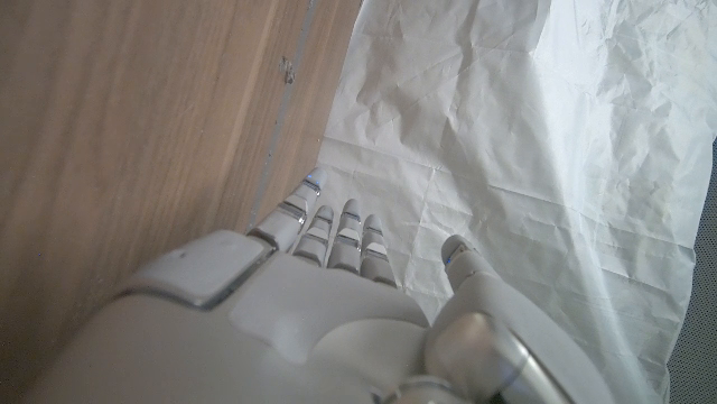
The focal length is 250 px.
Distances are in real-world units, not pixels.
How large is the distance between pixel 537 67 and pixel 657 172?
324mm

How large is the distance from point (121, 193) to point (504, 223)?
21.53 inches

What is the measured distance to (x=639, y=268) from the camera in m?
0.508

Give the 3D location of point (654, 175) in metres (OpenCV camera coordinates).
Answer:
(0.589, -0.066, 0.503)

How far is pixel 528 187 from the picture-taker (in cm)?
47.7

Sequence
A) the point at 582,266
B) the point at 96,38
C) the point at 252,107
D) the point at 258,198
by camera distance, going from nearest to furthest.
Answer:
the point at 96,38 → the point at 252,107 → the point at 258,198 → the point at 582,266

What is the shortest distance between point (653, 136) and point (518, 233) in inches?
13.26

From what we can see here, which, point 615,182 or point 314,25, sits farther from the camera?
point 615,182

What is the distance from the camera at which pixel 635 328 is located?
20.30 inches

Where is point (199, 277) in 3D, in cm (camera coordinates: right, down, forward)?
(-3.9, 1.5, 5.9)

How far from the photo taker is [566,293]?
49.0cm

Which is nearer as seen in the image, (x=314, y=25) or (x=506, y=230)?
(x=314, y=25)

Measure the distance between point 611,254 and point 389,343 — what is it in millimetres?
679

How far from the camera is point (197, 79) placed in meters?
0.141

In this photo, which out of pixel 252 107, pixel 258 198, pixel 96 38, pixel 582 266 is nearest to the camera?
pixel 96 38

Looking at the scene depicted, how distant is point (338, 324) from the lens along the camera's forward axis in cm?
6.4

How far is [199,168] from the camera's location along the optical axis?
0.164m

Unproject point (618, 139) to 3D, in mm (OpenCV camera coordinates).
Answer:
(527, -135, 512)

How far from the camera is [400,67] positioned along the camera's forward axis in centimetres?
51.5

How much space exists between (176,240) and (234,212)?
0.071 m

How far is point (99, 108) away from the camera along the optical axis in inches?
3.77

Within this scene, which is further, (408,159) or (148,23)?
(408,159)

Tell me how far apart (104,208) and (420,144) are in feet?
1.582
